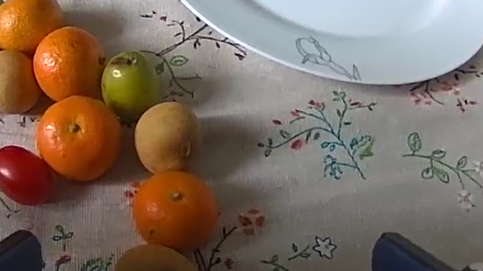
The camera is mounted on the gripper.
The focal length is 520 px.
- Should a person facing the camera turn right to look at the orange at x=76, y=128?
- yes
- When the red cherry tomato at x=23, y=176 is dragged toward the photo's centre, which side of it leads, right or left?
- right
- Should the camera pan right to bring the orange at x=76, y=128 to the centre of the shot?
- no
